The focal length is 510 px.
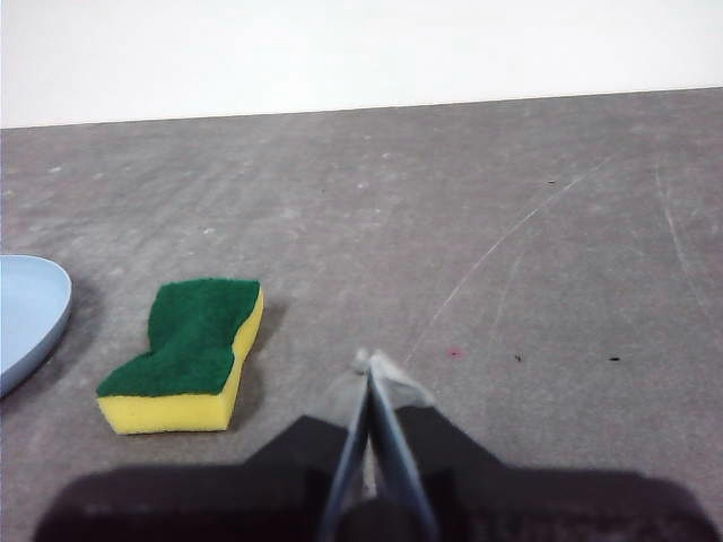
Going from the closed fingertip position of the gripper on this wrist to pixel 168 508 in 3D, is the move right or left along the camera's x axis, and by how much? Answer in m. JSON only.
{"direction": "left", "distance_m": 0.020}

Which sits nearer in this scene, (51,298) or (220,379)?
(220,379)

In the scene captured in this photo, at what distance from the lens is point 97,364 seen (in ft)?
1.085

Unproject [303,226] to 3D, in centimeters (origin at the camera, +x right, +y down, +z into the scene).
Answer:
(-6.1, -3.9, 46.4)

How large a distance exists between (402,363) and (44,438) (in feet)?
0.669

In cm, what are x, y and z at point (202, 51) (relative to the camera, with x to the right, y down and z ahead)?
(-24.7, -32.2, 75.6)

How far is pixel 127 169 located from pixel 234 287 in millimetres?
394

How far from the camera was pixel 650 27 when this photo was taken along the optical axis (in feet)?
2.184

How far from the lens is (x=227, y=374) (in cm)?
26.9

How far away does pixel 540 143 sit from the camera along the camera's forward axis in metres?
0.578

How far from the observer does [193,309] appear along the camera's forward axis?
31.2cm

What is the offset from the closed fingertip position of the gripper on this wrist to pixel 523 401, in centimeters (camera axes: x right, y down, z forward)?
(8.2, 4.5, 13.9)

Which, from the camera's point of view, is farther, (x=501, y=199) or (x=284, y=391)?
(x=501, y=199)

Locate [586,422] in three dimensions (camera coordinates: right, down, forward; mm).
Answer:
(109, 78, 258)

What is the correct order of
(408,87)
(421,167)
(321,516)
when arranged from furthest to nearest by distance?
(408,87) → (421,167) → (321,516)

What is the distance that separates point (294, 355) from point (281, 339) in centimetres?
1.9

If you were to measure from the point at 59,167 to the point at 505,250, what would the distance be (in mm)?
580

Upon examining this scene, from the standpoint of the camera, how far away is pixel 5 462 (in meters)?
0.269

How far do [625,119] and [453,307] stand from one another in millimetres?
429

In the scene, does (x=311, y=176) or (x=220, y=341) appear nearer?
(x=220, y=341)

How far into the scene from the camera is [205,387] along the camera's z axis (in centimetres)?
25.9

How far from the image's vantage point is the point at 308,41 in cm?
73.0

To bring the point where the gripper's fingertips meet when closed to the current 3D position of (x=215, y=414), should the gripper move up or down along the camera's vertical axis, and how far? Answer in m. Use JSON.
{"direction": "down", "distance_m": 0.049}

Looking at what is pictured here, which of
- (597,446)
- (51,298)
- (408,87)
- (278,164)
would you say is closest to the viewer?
(597,446)

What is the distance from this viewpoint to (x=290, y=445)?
85 mm

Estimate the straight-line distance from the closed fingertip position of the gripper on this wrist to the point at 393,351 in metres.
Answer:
0.184

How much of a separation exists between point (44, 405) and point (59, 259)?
19.4 cm
